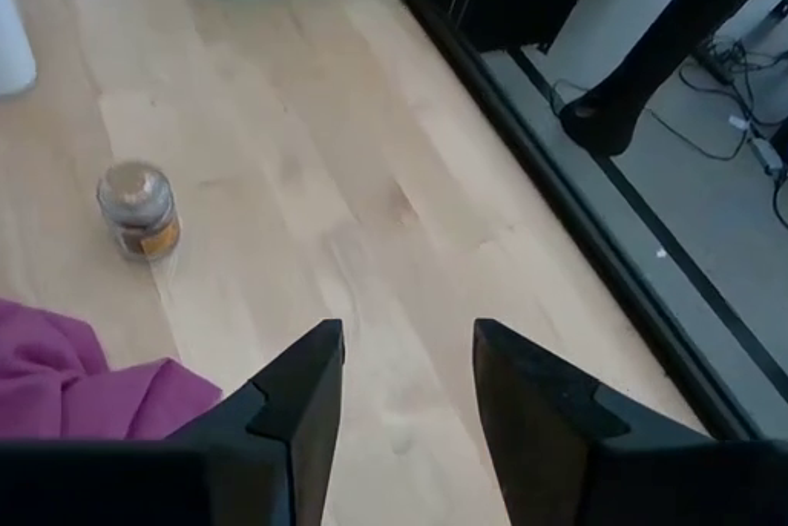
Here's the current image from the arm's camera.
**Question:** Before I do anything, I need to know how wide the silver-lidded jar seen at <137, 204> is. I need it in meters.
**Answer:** 0.037 m.

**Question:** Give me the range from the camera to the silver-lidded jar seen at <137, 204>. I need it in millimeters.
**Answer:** 272 mm.

